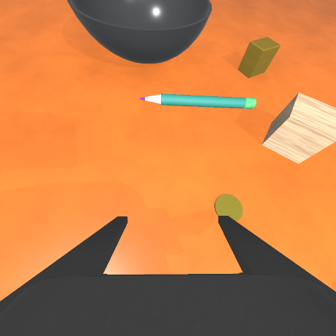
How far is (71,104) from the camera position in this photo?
15.7cm

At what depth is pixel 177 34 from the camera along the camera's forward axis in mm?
145

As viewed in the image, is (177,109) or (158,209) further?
(177,109)

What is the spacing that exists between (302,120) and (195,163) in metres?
0.09

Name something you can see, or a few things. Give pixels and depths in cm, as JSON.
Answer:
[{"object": "block", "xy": [303, 128], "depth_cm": 11.5}, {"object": "bowl", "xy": [140, 13], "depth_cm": 22.3}, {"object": "coin", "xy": [228, 206], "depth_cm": 11.5}, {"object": "pen", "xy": [202, 101], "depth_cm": 15.8}]

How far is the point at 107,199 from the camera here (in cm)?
11.5

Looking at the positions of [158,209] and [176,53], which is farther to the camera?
[176,53]

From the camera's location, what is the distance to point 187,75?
0.19m

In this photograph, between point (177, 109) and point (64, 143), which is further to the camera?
point (177, 109)

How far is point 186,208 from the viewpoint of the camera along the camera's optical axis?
114 mm

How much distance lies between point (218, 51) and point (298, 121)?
0.18 metres

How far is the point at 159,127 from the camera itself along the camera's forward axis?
0.491 feet

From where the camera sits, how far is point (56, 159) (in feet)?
0.42

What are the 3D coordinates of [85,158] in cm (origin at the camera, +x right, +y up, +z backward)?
(-6.8, 0.7, -13.0)

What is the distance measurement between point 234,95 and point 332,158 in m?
0.12

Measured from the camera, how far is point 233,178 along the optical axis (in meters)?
0.13

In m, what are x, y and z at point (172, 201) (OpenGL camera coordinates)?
(0.004, -0.026, -0.117)

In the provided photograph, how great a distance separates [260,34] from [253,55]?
0.442 ft
